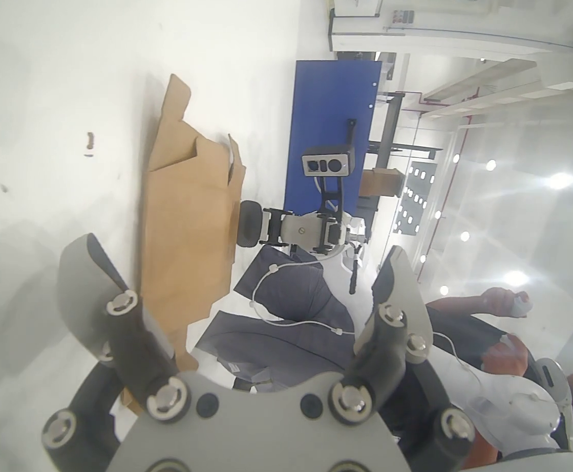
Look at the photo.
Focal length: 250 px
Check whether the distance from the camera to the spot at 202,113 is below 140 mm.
no

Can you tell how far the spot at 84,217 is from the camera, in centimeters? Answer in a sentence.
The camera is separated from the spot at 84,217 by 11 cm.

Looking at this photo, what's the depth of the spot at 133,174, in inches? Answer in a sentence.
The estimated depth of the spot at 133,174 from the camera is 5 in.

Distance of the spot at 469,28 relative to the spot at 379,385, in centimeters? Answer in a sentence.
The distance from the spot at 379,385 to the spot at 469,28 is 751 cm.

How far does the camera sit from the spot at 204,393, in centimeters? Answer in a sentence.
The camera sees the spot at 204,393 at a depth of 6 cm.

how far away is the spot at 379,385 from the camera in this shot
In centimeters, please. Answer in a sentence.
Measured from the camera, the spot at 379,385 is 6 cm away.

